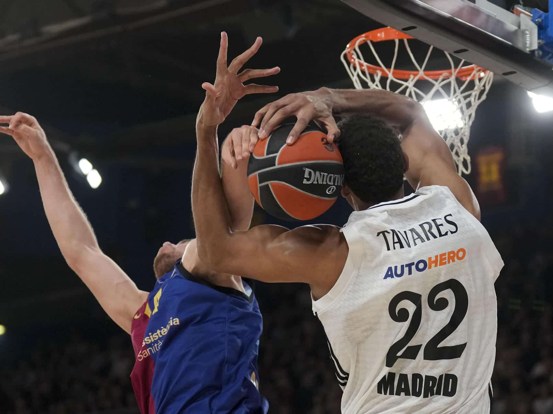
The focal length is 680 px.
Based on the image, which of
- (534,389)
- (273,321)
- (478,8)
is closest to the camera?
(478,8)

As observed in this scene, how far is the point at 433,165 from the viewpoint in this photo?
237cm

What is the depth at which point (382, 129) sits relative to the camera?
83.1 inches

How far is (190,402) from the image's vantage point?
269 centimetres

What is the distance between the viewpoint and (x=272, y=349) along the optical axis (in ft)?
36.1

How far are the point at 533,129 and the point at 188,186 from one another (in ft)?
20.6

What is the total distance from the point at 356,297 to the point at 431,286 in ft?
0.73

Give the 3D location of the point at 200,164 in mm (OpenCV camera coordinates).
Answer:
(-237, -134, 2125)

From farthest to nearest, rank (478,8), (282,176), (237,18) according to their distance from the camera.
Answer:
(237,18), (478,8), (282,176)

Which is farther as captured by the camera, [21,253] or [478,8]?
[21,253]

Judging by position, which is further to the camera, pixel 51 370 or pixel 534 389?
pixel 51 370

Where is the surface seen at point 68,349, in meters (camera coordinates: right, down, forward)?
(-4.02, 2.76, 13.13)

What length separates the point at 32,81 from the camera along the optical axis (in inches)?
450

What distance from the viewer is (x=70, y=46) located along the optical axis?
9206 mm

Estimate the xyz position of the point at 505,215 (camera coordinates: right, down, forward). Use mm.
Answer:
(3366, 126, 9965)

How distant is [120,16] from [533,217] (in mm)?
6349

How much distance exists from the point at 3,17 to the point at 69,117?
4.25 metres

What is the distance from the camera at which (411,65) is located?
10.2 m

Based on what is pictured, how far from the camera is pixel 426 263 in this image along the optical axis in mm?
1949

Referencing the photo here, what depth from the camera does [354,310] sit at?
193cm

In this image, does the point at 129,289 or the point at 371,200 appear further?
the point at 129,289

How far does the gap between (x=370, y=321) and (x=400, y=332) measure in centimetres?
9

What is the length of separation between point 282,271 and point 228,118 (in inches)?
382
